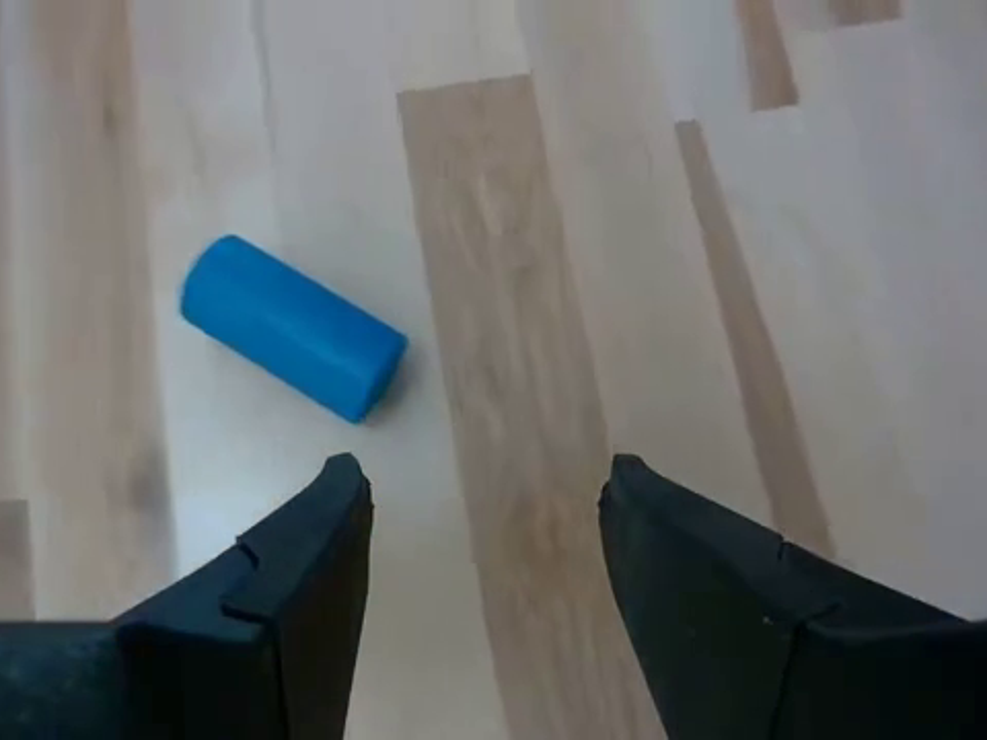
The actual length of the blue cylinder is close to 6 centimeters.
Edge to edge, the blue cylinder spans 3 centimeters.
Seen from the camera, the blue cylinder lies at a depth of 18 centimeters.
